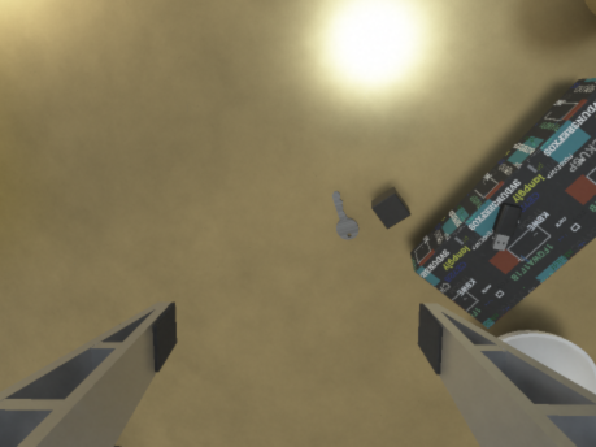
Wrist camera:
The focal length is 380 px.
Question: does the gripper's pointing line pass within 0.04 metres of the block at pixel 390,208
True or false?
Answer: false

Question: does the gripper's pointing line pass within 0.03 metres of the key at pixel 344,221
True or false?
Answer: false

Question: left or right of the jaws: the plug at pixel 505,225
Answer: right

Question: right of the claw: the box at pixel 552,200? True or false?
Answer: true

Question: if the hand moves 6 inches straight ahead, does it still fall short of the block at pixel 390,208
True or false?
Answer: true

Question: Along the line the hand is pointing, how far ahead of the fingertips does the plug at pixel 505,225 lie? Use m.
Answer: 0.16 metres

